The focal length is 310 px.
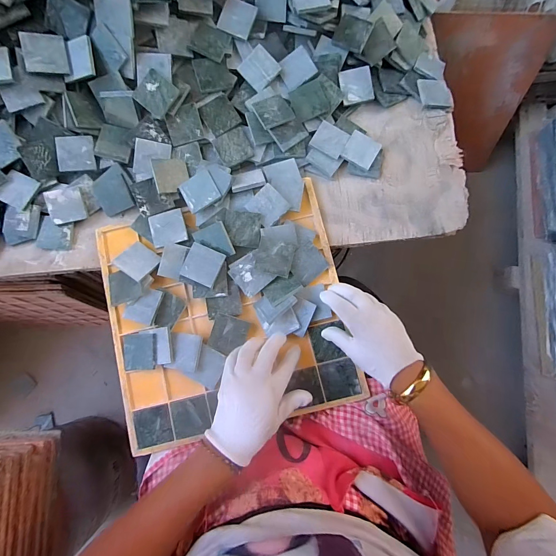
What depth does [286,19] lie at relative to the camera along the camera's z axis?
472 millimetres

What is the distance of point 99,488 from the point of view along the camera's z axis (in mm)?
707

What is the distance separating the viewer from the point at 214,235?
43.4cm

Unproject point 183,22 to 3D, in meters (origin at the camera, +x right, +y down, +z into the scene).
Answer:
(-0.140, -0.378, 0.453)

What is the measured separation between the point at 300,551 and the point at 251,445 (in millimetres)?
103

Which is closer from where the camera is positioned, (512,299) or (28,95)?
(28,95)

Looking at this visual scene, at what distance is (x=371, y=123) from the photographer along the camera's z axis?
49.2 cm

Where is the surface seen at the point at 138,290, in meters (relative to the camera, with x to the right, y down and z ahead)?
(-0.199, 0.018, 0.436)

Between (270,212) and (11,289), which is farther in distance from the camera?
(11,289)

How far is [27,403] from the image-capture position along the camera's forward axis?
912mm

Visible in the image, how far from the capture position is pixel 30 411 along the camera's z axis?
2.966 ft

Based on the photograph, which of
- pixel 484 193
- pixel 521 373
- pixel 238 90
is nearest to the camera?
pixel 238 90

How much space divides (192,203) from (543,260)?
932 mm

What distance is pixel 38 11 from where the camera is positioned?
0.416m

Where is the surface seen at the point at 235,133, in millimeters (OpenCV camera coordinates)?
(-64, -221, 467)

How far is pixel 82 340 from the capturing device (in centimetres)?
99.1

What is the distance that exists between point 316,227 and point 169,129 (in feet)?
0.876

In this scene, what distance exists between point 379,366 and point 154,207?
37.9 cm

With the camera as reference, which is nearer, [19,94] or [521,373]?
[19,94]

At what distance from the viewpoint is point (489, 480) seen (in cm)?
31.2

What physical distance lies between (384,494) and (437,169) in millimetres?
449

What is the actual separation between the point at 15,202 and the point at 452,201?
0.655m

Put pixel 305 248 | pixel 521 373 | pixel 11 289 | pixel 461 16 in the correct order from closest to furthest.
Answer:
pixel 305 248 → pixel 11 289 → pixel 461 16 → pixel 521 373
